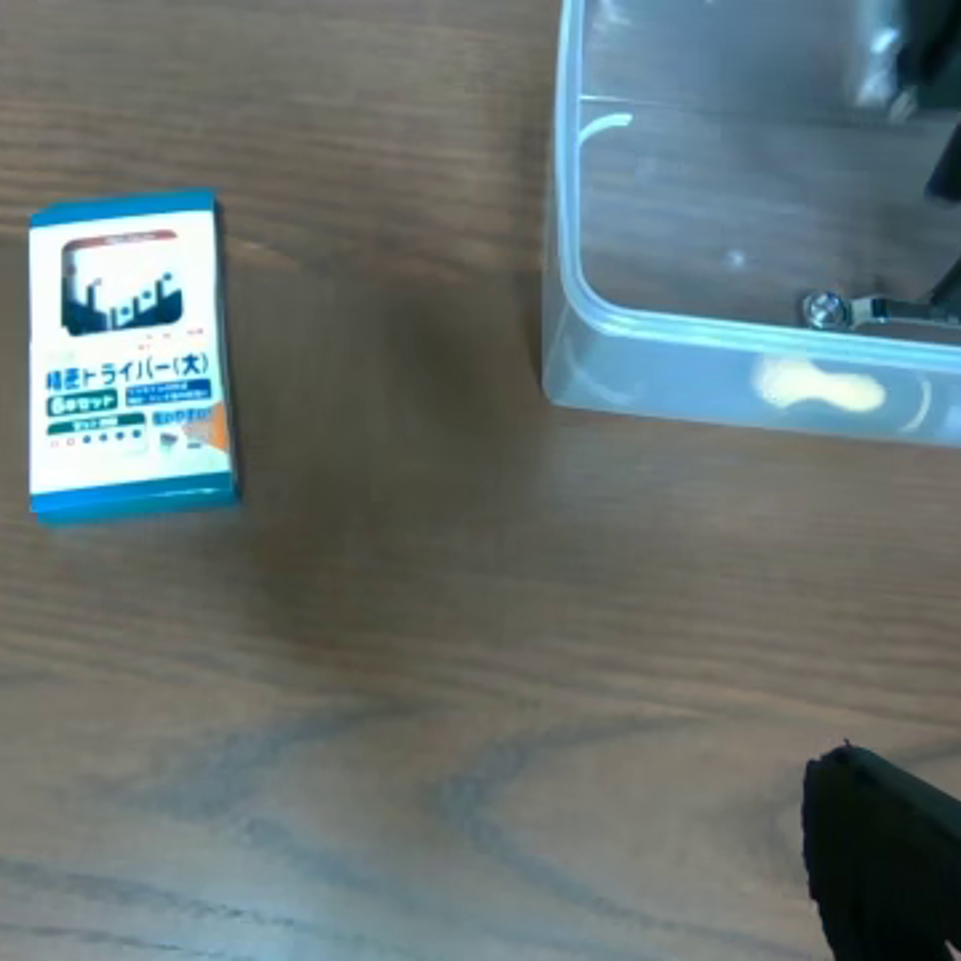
I'm about to grab the blue-and-white box seen at (132,428). How wide is it? Answer in a sentence. Answer: I'd say 7.7 centimetres.
I need to know which of the blue-and-white box seen at (132,428) and the container seen at (738,185) is farther from the camera. Answer in a sentence. Answer: The container is the farther one.
The blue-and-white box seen at (132,428) is how far from the container seen at (738,185)? Tell me briefly. Answer: Estimated: 29.2 centimetres.
